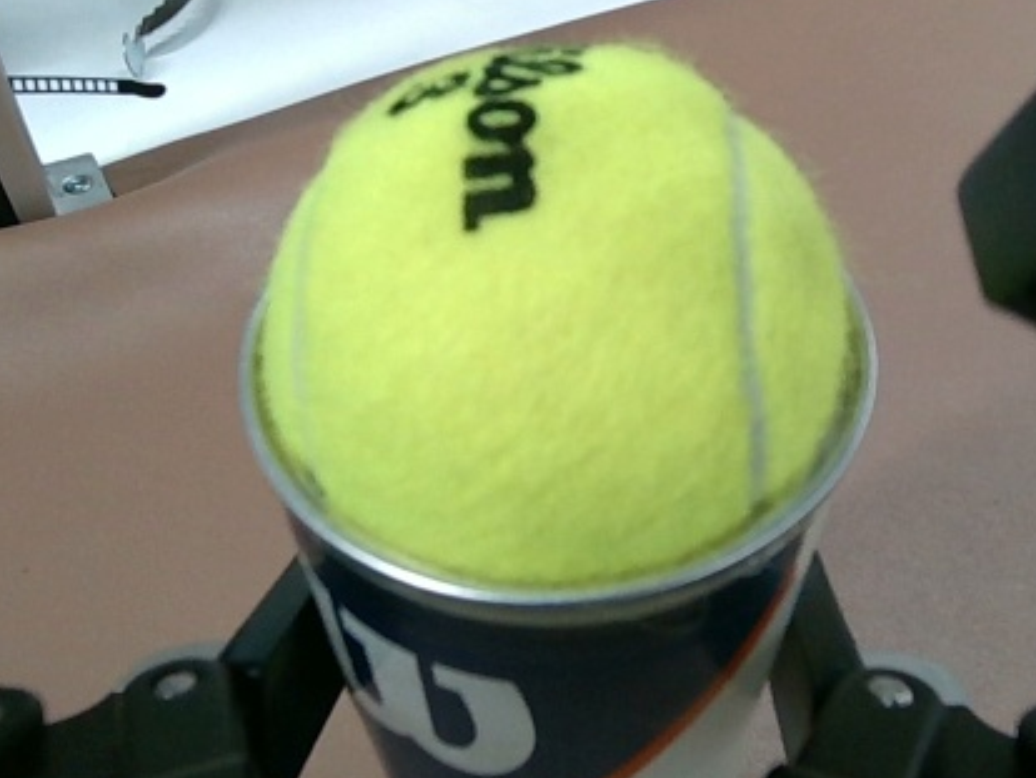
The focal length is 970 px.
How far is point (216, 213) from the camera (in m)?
0.405
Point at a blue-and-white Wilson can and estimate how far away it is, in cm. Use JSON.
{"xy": [539, 719], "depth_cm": 10.3}
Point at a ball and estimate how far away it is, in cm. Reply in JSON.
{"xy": [554, 336], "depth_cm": 8.4}
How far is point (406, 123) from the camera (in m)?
0.095
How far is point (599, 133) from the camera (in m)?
0.092
